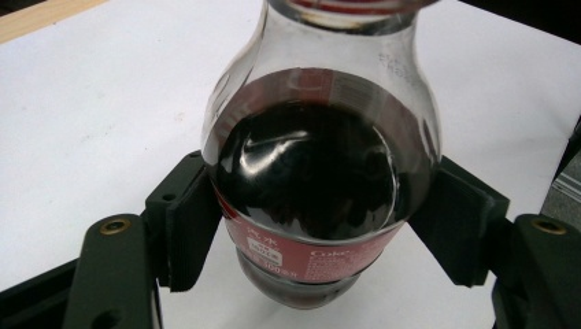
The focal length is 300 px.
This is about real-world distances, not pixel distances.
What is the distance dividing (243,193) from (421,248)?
0.176 metres

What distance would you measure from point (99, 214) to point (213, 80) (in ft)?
0.513

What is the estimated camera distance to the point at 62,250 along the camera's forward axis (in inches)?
7.70

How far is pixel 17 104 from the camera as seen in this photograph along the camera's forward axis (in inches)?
10.33

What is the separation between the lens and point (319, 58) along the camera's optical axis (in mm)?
65

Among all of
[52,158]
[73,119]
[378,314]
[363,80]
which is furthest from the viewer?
[73,119]

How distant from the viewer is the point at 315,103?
0.226 feet

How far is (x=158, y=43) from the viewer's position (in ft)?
1.050

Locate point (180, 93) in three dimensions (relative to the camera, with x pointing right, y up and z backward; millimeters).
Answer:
(-104, 67, -280)

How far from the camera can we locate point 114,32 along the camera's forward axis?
12.89 inches

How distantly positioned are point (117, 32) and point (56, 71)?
78mm

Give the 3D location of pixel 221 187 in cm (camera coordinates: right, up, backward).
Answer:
(-1.8, -0.6, -7.9)

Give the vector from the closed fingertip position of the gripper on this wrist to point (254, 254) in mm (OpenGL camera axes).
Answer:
(-20, -19, 25)

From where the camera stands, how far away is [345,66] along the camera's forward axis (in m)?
0.065

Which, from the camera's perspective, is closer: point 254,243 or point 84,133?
point 254,243

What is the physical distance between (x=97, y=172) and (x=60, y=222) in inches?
1.71

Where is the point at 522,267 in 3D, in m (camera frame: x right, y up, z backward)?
(0.048, -0.021, -0.061)

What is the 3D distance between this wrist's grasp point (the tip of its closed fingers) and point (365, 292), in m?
0.113

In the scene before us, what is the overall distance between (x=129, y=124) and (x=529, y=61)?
422mm

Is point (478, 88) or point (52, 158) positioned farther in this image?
point (478, 88)

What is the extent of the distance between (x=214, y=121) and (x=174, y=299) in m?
0.147

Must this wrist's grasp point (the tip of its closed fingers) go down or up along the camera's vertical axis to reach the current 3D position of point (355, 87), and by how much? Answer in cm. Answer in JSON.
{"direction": "up", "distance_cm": 2.5}

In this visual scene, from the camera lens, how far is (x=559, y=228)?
66 millimetres

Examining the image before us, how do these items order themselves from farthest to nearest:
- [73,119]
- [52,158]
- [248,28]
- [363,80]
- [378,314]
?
[248,28] > [73,119] > [52,158] > [378,314] > [363,80]

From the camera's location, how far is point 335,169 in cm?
6.9

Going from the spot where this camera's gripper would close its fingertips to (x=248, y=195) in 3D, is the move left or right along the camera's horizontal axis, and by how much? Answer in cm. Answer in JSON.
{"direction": "left", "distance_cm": 2.0}
